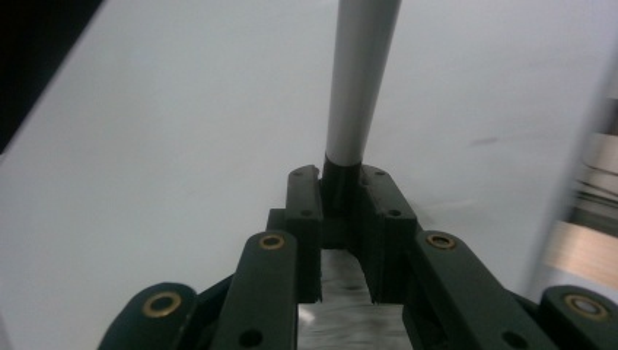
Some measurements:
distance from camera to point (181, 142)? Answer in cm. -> 18.1 centimeters.
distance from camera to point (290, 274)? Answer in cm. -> 6.1 centimeters.
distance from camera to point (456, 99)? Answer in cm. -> 11.7 centimeters.
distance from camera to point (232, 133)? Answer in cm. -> 16.5 centimeters.
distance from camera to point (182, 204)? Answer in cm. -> 16.3 centimeters.
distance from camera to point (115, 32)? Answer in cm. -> 27.6 centimeters.
